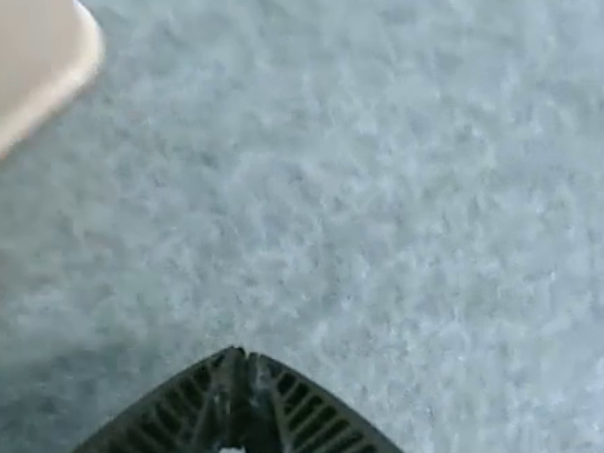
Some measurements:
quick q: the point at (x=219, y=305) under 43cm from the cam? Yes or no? Yes.
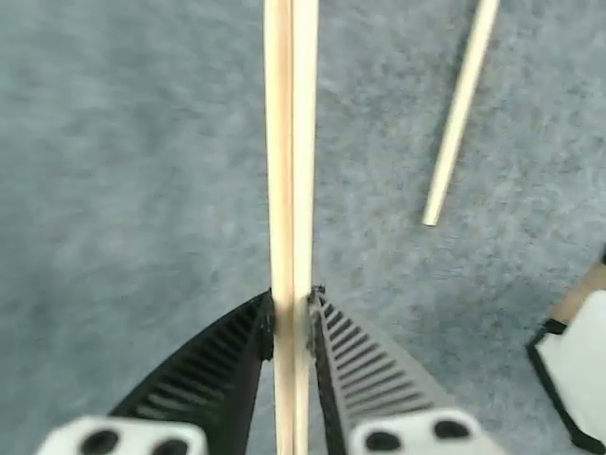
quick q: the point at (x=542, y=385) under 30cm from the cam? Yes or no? Yes.
